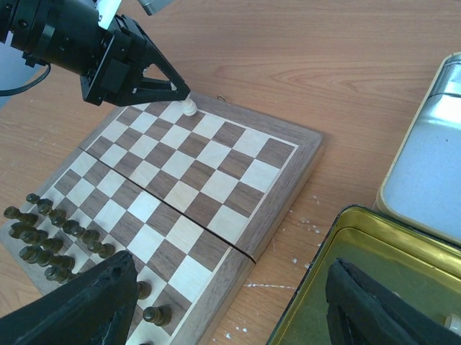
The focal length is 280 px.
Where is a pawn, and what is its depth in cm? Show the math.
Position in the image: (159, 315)
Edge pixels: (157, 307), (157, 325)
Size in pixels = 325 - 307 = 18 px
True size ≈ 1.5 cm
Distance = focal length × true size / size in pixels = 280 × 1.5 / 18 = 23.3 cm
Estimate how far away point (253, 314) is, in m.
0.243
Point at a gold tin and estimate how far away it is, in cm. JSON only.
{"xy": [418, 266], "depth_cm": 22.5}
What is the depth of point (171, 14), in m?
0.560
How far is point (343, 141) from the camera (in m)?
0.307
